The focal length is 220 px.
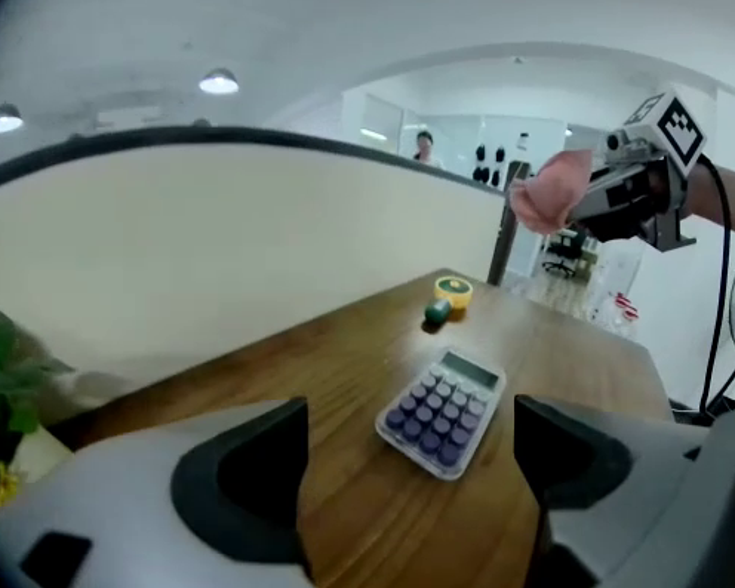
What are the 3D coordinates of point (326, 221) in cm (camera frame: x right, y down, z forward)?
(-6.6, -11.3, 34.4)

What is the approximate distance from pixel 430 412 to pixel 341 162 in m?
0.358

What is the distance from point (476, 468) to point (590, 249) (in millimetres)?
4521

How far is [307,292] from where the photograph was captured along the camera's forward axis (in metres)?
0.368

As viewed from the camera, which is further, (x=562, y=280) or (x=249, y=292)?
(x=562, y=280)

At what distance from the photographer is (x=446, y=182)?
52.1 cm

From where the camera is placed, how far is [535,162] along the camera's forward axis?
2246 mm

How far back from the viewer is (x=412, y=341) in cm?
34.6

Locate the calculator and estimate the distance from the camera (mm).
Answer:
(445,412), 200 mm

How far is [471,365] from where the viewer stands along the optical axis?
0.845ft

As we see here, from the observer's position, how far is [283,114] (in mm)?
3276

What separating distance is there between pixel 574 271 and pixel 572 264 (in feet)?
0.511

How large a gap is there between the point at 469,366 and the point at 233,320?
320mm

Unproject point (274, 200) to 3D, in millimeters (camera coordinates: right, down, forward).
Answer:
(-124, -121, 279)

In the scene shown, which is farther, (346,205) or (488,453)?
(346,205)

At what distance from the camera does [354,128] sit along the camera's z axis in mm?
2733

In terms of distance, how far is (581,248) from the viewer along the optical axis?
2.721 m

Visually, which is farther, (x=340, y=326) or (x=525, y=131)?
(x=525, y=131)
